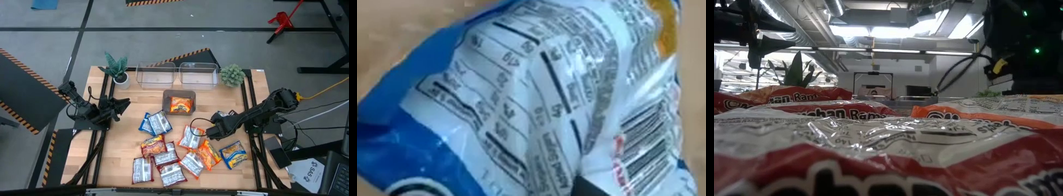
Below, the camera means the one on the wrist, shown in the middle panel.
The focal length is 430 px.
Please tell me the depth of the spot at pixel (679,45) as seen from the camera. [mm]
Approximately 155 millimetres.

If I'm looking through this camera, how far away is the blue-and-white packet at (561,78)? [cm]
Approximately 9.5 centimetres.

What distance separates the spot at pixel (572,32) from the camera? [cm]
Approximately 10.1 centimetres.

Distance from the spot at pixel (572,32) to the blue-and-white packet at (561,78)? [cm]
Approximately 1.2 centimetres.

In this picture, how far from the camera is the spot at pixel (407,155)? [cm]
Approximately 7.9 centimetres.

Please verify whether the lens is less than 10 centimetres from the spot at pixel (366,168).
Yes.

